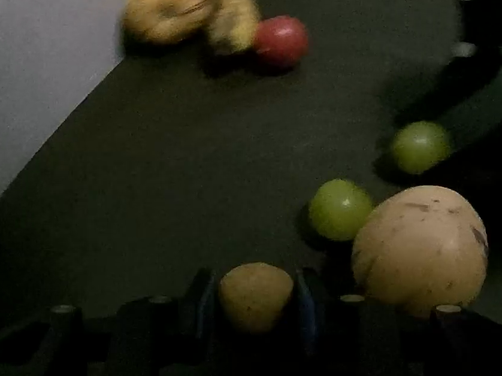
**What's the red tomato's width? Tell me briefly.**
About 1.4 inches across.

**Give me the range from the camera to the red tomato. Tell me briefly.**
Estimated at 10.8 inches.

